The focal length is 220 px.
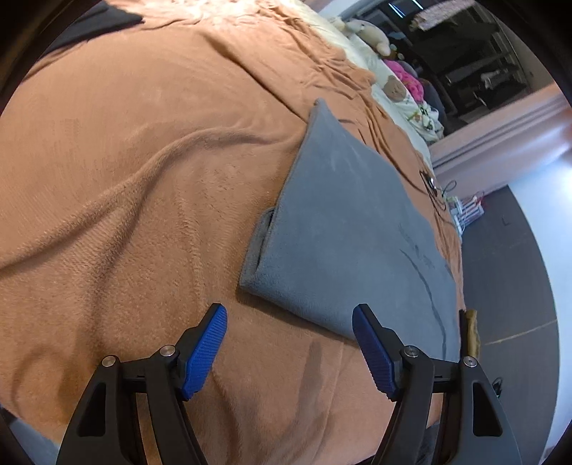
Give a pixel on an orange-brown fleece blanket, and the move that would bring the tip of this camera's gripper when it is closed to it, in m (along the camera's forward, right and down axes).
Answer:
[143,171], offset (-0.034, -0.078, -0.076)

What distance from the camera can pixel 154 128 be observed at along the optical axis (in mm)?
113

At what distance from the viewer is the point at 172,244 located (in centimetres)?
10.4

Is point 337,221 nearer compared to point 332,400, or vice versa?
point 332,400

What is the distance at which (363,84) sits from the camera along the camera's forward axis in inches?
20.77

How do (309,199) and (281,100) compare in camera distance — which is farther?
(281,100)

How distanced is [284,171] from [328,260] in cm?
8.6

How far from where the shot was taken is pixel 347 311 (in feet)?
0.51

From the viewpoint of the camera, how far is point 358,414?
0.14 metres

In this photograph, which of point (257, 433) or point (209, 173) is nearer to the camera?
point (257, 433)

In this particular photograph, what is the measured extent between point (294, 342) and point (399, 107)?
5.607 feet

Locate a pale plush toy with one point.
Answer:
(371, 34)

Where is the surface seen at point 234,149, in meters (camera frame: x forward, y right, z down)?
(0.154, -0.041, -0.076)

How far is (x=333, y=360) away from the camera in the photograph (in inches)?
5.83

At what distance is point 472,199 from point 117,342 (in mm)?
2138

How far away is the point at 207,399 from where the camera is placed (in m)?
0.09

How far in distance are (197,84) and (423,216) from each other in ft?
1.93

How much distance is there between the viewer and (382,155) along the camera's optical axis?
44.8cm

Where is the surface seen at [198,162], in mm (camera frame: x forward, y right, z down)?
(130, -59, -57)
